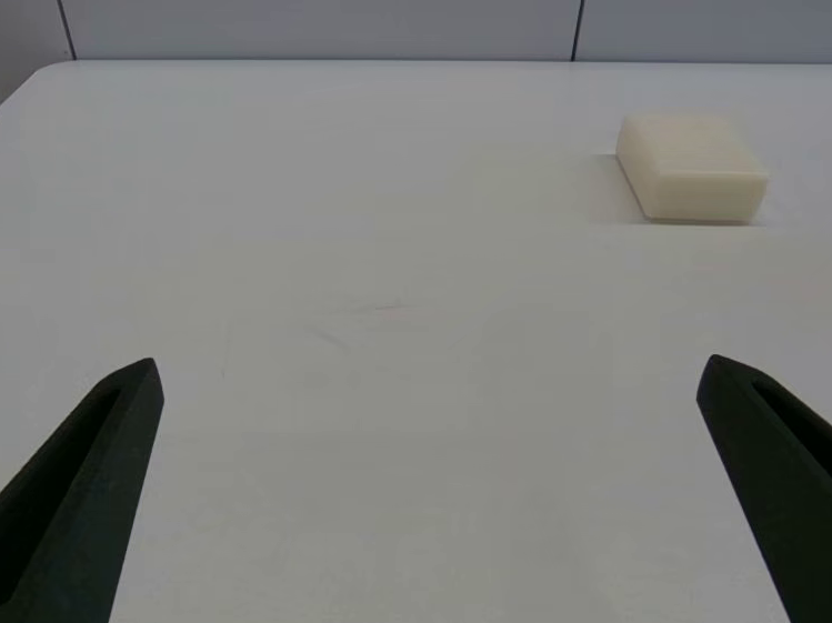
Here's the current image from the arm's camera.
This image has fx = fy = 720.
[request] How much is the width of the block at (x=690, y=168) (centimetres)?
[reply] 7.7 centimetres
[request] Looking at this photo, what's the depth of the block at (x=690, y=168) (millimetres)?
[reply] 371 millimetres
